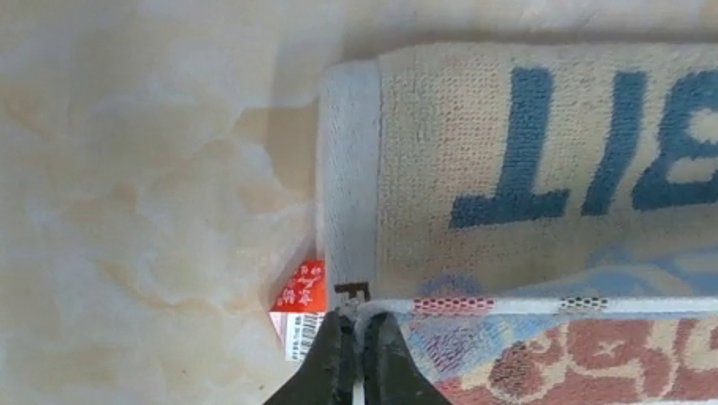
Prompt: For this image, is the small red tag at (302, 309) less than 100 mm away from the camera?
Response: no

Prompt: For this image, is point (562, 13) less than 400 mm away from the camera?
Response: yes

Prompt: For this image, is point (366, 388) less than 50 mm away from the camera?
Response: no

